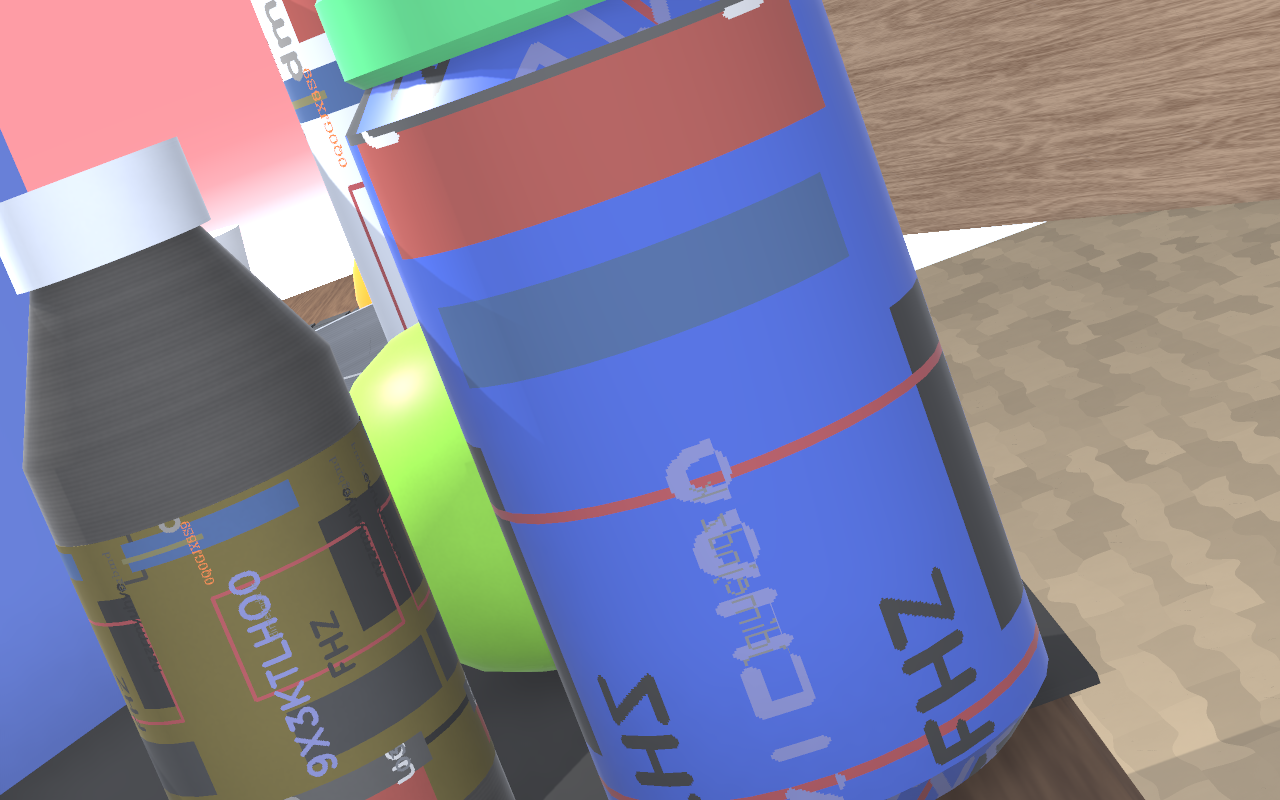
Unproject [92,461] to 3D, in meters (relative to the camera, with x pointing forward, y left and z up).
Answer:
(0.281, 0.076, -0.009)

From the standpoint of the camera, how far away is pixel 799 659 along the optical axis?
267 mm

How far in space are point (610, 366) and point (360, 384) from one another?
0.130m

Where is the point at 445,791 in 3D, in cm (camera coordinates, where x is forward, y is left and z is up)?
(30.0, 2.9, -5.8)

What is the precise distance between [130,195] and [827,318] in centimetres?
10.0

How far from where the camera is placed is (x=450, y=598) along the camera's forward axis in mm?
364

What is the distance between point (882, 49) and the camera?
529.6 cm

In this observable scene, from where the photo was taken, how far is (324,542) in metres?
0.289

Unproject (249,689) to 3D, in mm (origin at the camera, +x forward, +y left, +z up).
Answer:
(287, 55, -41)

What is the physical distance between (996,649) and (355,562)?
0.092 meters

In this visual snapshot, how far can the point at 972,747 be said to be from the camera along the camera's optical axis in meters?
0.275

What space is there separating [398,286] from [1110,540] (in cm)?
237.8

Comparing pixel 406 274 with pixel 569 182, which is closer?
pixel 569 182

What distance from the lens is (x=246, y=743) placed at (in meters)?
0.289

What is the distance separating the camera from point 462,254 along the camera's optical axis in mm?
264

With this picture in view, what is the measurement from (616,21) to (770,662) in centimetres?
8.5

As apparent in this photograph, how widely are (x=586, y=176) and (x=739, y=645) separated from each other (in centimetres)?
6.5

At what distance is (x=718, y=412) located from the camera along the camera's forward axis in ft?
0.854

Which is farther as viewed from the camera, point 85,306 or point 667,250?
point 85,306

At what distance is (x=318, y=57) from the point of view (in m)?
0.429
